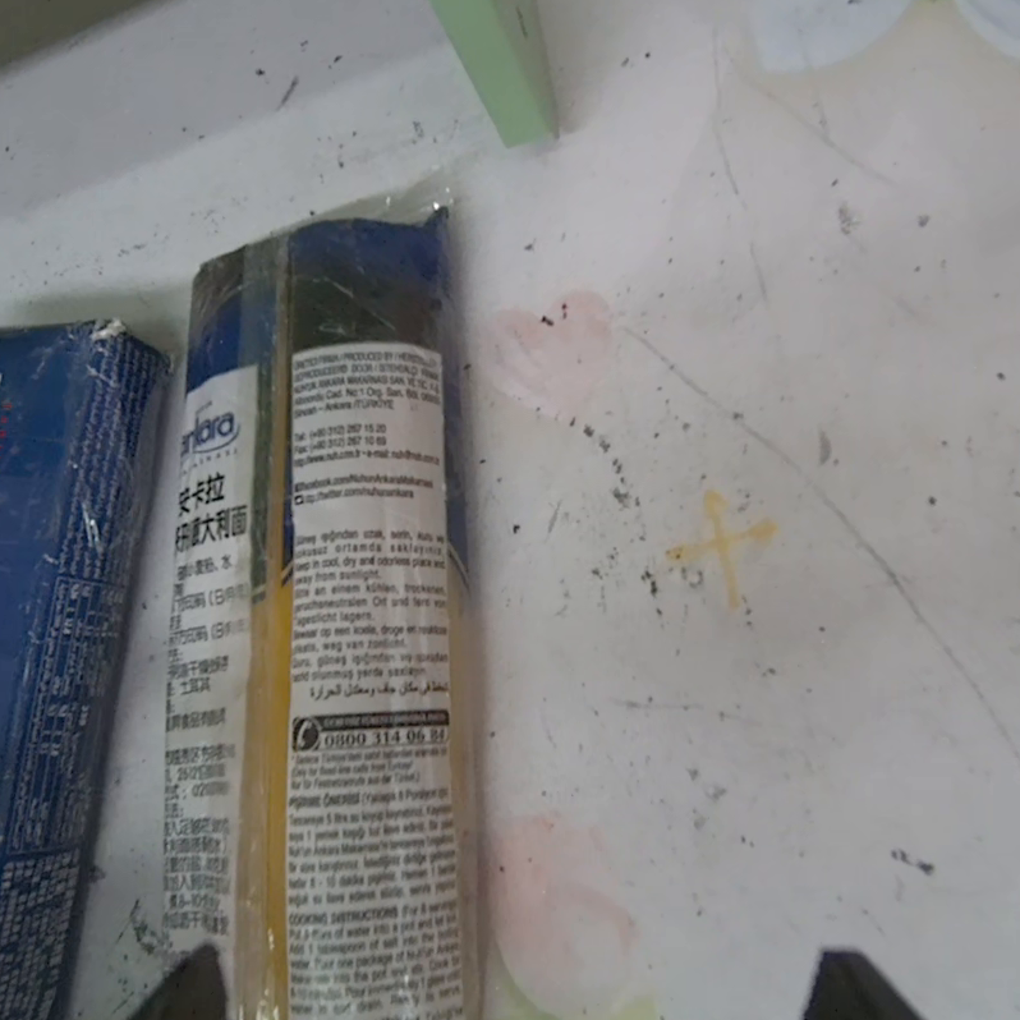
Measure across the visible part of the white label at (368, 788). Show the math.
Actual span: about 3.4 cm
Edge pixels: (288, 790), (449, 786)
Span in the image = sqrt((449 - 288)^2 + (790 - 786)^2) = 161 px
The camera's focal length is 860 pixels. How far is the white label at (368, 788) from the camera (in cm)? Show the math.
Depth = focal length * actual span / span in the image = 860 * 3.4 / 161 = 18.2 cm
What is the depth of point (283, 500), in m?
0.203
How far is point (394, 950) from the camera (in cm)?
17.9
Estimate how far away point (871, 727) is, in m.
0.186
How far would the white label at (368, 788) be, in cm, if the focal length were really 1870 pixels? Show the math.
Depth = focal length * actual span / span in the image = 1870 * 3.4 / 161 = 39.5 cm
